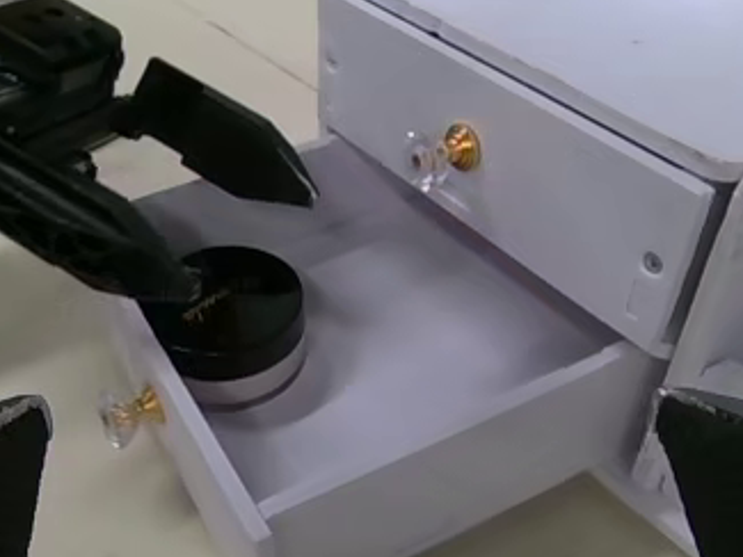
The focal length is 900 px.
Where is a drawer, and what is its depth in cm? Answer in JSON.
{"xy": [590, 211], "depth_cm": 22.5}
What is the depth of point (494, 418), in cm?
22.4
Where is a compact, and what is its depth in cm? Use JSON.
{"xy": [236, 343], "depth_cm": 27.1}
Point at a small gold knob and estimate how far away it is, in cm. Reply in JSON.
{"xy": [124, 416], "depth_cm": 26.3}
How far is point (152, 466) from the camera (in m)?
0.29
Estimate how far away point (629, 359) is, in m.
0.24
